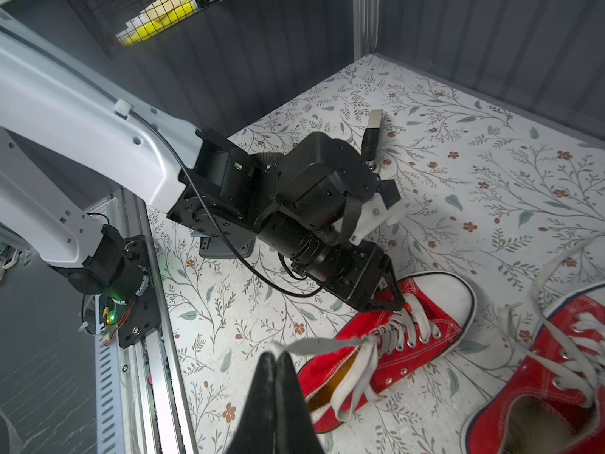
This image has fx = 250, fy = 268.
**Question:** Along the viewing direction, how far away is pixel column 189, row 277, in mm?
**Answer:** 440

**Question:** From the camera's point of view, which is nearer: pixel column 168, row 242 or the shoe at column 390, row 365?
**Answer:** shoe at column 390, row 365

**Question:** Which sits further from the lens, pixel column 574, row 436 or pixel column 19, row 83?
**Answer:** pixel column 574, row 436

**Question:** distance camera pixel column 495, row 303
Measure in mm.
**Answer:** 343

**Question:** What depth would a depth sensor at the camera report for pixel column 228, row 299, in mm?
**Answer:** 406

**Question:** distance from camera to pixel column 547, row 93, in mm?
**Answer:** 491

